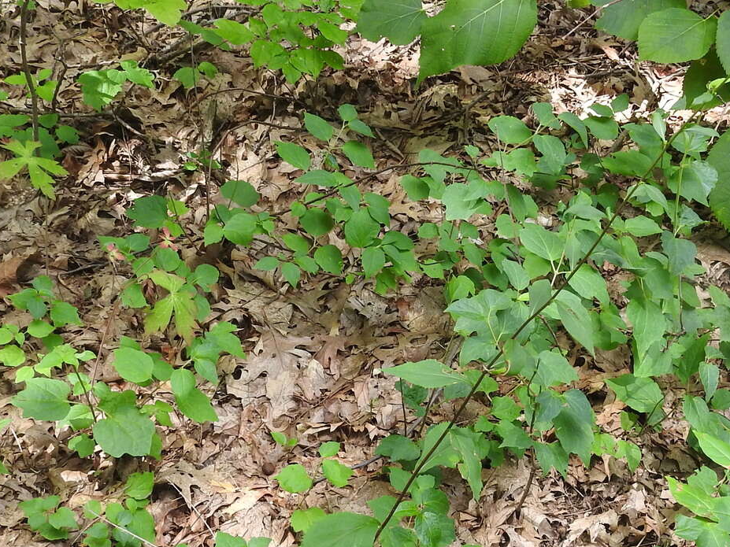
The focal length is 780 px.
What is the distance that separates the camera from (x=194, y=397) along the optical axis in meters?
2.30

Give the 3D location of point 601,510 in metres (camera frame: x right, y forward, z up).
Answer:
(0.74, 2.33, -0.74)

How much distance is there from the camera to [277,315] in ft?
9.52

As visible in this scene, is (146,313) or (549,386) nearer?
(549,386)

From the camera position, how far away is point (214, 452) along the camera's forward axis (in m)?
2.56

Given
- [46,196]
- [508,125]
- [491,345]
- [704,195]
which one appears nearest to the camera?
[491,345]

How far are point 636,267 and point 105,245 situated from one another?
199cm

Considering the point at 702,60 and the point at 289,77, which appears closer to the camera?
the point at 702,60

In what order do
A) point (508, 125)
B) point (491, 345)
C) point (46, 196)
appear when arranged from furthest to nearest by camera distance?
1. point (46, 196)
2. point (508, 125)
3. point (491, 345)

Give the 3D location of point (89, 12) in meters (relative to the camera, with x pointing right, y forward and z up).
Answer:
(-1.22, 3.80, 1.16)

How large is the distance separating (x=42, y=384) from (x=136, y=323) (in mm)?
737

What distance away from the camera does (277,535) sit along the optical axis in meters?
2.35

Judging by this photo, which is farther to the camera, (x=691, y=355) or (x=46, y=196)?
(x=46, y=196)

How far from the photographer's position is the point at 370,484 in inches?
94.9

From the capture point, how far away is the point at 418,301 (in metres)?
2.87

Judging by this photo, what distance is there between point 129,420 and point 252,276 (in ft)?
3.02

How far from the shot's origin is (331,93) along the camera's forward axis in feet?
11.3

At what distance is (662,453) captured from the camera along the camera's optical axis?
2426mm

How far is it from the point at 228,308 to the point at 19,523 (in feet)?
3.14

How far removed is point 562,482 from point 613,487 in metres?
0.17

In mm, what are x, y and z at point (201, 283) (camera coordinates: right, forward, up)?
(-526, 2660, -41)

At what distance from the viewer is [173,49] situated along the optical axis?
3598 mm

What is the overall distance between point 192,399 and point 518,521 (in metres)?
1.04
